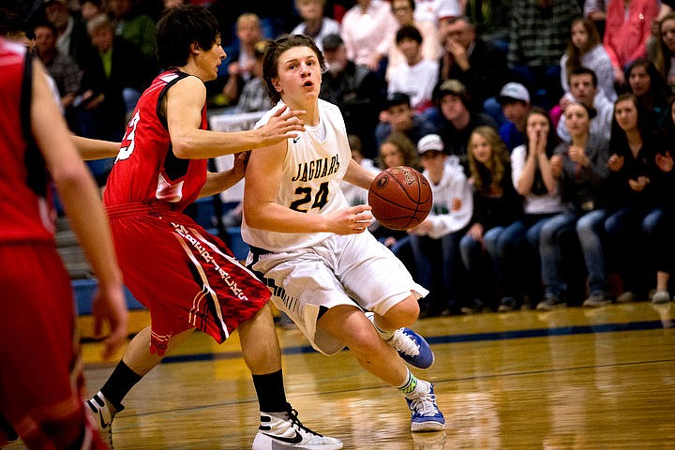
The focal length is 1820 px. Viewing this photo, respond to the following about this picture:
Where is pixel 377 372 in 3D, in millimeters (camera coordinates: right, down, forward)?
(175, 648, 8000)

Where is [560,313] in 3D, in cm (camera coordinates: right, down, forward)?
(179, 71, 1465)

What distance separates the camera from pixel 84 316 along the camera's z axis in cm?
1755

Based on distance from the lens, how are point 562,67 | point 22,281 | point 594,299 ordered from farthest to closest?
1. point 562,67
2. point 594,299
3. point 22,281

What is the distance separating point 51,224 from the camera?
4742 millimetres

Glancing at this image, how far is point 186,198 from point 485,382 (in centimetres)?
251

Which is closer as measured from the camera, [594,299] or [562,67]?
[594,299]

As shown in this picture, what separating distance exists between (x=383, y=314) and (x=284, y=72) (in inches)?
46.6

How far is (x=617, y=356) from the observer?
1041cm

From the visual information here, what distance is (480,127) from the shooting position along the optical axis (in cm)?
1630

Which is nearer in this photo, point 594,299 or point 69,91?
point 594,299

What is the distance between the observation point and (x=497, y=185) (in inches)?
640

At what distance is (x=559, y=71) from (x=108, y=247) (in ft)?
46.4

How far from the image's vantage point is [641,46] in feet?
56.3

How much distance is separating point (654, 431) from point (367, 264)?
1.77 m

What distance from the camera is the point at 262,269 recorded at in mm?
8430

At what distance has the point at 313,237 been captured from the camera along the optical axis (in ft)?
27.4

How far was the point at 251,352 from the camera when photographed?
298 inches

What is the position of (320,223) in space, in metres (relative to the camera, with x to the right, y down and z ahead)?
(-0.07, -0.01, 7.55)

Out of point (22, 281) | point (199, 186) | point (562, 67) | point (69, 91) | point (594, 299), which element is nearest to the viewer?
point (22, 281)

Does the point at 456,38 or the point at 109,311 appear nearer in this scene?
the point at 109,311

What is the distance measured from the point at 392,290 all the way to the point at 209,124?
1110cm

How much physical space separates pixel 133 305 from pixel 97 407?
9047 millimetres
